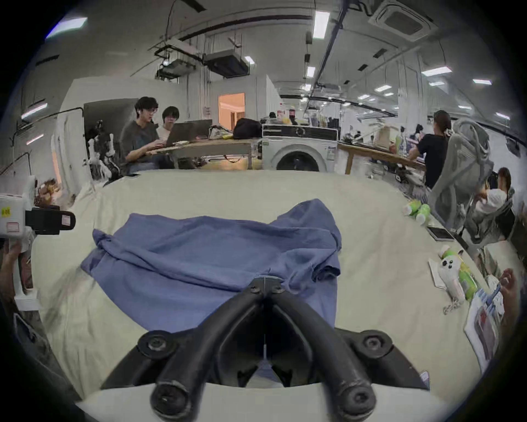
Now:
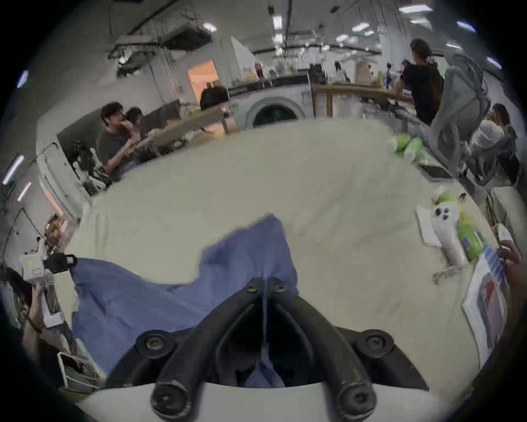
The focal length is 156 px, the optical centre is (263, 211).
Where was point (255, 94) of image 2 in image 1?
[286, 138]
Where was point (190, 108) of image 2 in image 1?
[222, 132]
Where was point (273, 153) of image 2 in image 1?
[307, 199]
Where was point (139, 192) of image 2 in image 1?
[158, 196]
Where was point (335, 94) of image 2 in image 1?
[356, 154]
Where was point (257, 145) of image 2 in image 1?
[290, 188]
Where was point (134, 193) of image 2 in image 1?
[152, 195]
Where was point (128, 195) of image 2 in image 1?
[144, 195]
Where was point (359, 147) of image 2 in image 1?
[380, 208]
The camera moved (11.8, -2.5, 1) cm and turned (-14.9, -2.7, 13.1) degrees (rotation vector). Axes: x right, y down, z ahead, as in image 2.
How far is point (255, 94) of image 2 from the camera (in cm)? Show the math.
Match in image 1: (286, 138)
Lens distortion: too large to triangulate
Depth ≈ 89.4 cm
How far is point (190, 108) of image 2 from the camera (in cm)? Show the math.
Match in image 1: (222, 132)
Lens distortion: too large to triangulate
Depth ≈ 102.0 cm
